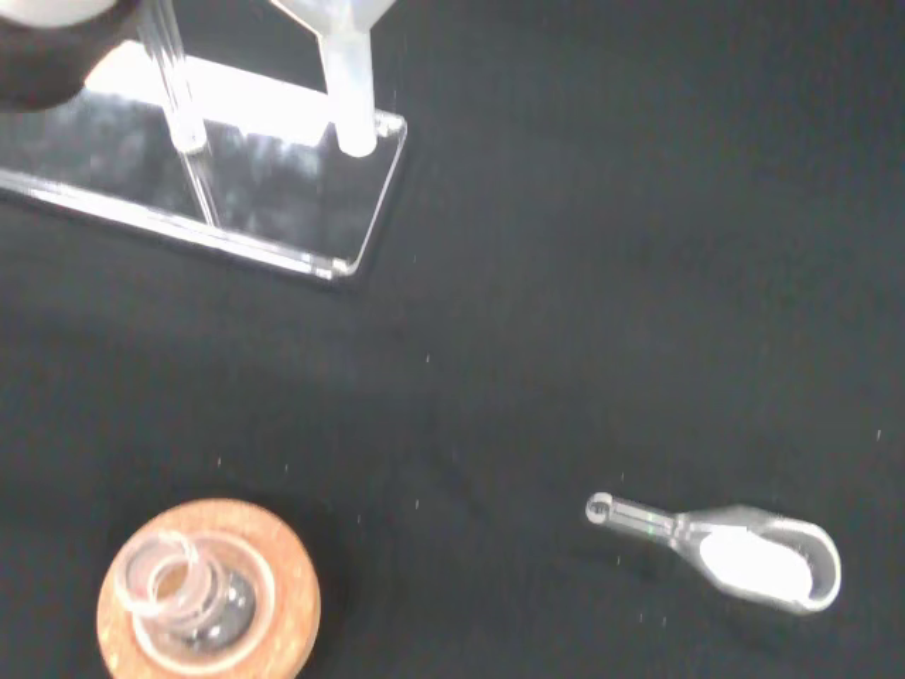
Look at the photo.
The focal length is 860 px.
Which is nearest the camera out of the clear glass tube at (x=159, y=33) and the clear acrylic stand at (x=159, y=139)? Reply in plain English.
In the comparison between the clear glass tube at (x=159, y=33) and the clear acrylic stand at (x=159, y=139), the closer to the camera is the clear glass tube.
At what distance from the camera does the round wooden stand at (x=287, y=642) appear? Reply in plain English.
The camera is separated from the round wooden stand at (x=287, y=642) by 31.7cm.
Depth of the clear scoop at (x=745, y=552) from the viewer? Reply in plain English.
By my estimate, the clear scoop at (x=745, y=552) is 36.6cm from the camera.
